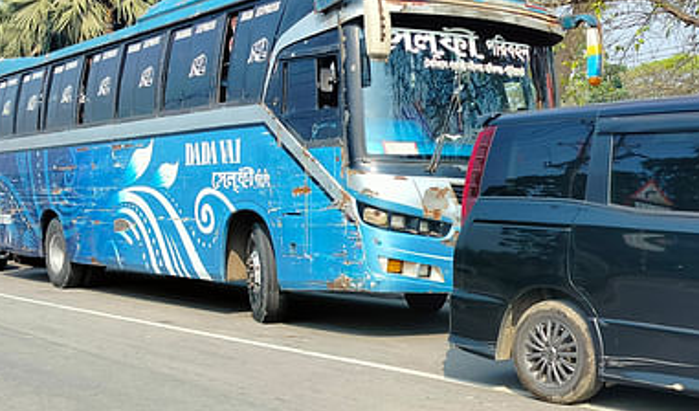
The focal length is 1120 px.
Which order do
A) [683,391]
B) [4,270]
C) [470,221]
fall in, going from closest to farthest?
[683,391] → [470,221] → [4,270]

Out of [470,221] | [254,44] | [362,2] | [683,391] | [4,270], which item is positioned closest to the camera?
[683,391]

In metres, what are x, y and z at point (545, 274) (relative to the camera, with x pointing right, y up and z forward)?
(1.28, -0.45, 7.45)

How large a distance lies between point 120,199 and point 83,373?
657 cm

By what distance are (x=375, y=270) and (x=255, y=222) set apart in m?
2.23

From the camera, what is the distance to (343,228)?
427 inches

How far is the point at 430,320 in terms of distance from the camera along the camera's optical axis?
42.1 feet

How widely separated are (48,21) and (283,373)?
2043cm

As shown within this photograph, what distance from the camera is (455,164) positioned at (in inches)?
430

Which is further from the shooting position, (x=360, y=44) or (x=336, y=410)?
(x=360, y=44)

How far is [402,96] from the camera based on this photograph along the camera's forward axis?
35.7 feet

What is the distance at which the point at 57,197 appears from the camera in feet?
57.0

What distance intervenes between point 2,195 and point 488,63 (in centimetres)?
1151

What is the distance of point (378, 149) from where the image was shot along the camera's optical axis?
35.2 feet

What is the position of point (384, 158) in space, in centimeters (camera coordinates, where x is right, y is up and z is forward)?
(32, 44, 1070)

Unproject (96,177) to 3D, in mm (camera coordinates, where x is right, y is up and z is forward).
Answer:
(-3628, 412, 15957)

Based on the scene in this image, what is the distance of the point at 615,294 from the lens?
7.07 m

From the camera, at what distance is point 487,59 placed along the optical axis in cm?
1138

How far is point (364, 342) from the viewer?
426 inches

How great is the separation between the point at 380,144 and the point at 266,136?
5.62ft

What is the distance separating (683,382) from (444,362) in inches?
116

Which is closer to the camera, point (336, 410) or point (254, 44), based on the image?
point (336, 410)

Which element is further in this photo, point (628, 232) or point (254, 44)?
point (254, 44)
